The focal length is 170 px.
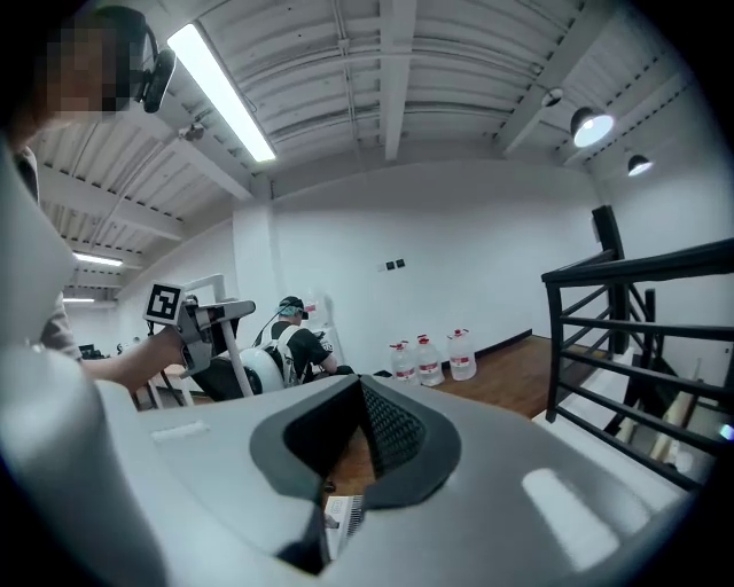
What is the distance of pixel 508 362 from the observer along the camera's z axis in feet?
4.885

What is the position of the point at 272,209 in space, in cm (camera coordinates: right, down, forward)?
(-117.5, -104.4, 198.2)

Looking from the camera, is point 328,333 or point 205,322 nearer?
point 205,322

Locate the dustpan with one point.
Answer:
(342, 513)

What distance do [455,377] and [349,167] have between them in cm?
276.8

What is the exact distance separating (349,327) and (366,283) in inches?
21.14

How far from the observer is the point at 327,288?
1974 mm

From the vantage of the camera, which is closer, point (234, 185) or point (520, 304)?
point (234, 185)

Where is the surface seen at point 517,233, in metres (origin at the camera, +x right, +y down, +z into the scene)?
(2.119, -0.772, 1.846)

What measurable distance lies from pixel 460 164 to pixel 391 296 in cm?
205.8

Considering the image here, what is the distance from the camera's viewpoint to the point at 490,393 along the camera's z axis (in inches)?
46.40

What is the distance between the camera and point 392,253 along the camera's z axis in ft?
6.420

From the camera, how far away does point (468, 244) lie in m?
1.897

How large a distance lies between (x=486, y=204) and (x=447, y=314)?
156.3cm

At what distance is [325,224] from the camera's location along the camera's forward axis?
1.987 m

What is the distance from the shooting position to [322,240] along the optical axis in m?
1.987

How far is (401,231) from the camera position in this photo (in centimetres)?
194.9

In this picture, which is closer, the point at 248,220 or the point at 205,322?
the point at 205,322
